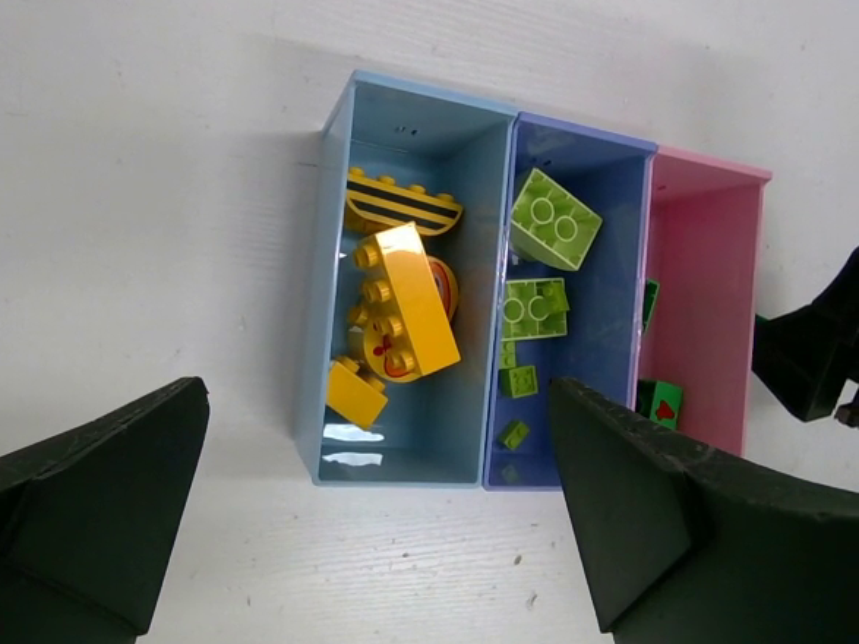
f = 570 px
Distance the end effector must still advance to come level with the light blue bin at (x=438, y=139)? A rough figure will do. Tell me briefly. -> Roughly 7 inches ahead of the tips.
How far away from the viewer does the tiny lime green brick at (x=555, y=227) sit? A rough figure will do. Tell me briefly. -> Estimated at 11 inches.
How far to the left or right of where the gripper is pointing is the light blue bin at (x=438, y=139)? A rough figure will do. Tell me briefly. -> Should be 1 inch right.
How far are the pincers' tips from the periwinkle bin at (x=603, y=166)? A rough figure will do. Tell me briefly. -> Around 8 inches to the periwinkle bin at (x=603, y=166).
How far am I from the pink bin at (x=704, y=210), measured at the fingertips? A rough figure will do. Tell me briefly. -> Around 11 inches, I'd say.
